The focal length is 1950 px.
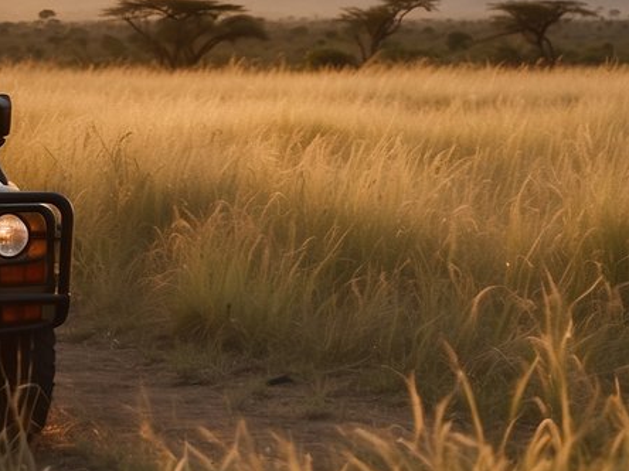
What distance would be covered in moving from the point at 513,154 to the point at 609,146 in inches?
34.7

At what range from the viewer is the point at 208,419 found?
8641mm

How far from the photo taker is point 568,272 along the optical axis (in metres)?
10.1

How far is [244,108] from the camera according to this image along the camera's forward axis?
22.2 meters

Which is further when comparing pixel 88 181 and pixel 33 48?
pixel 33 48

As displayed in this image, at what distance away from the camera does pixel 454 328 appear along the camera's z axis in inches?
386

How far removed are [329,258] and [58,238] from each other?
356 cm

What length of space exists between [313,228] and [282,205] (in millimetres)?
452

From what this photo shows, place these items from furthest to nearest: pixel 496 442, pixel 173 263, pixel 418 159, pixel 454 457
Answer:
pixel 418 159 > pixel 173 263 > pixel 496 442 > pixel 454 457

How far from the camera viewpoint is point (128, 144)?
15.4 metres

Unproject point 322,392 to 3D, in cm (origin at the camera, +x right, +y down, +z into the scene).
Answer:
(3, 73, 918)

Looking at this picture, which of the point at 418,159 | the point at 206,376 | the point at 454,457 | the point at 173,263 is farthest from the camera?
the point at 418,159

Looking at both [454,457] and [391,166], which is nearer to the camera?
[454,457]

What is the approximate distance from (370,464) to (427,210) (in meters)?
4.33

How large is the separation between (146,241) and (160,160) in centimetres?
136

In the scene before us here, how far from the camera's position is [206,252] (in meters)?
11.3

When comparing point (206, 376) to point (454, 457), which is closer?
point (454, 457)

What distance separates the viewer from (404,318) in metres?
10.3

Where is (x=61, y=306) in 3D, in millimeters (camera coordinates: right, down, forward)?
(-946, 266, 7278)

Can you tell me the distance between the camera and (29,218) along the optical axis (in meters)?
7.19

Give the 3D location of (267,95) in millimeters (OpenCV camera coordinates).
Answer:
(-653, -1928, 26879)

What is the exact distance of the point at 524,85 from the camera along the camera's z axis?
28815mm

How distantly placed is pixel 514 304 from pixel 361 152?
13.6 feet
